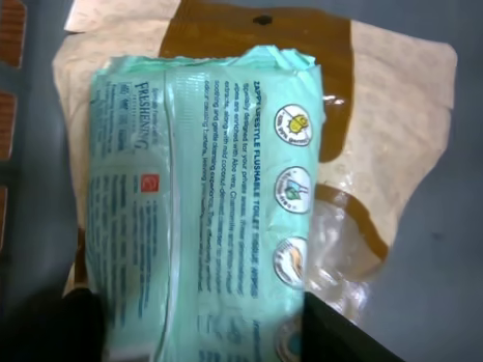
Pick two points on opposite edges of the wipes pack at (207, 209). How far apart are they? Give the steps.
True size ≈ 5.8 cm
Edge pixels: (86, 209), (313, 209)
Size in pixels = 313 - 86 = 227 px
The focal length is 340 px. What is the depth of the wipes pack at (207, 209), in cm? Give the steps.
Distance = focal length * true size / size in pixels = 340 * 5.8 / 227 = 8.7 cm
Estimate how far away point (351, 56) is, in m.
0.121
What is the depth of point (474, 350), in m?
0.128
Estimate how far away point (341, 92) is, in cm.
11.7
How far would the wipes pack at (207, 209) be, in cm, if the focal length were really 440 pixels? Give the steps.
Distance = focal length * true size / size in pixels = 440 * 5.8 / 227 = 11.2 cm
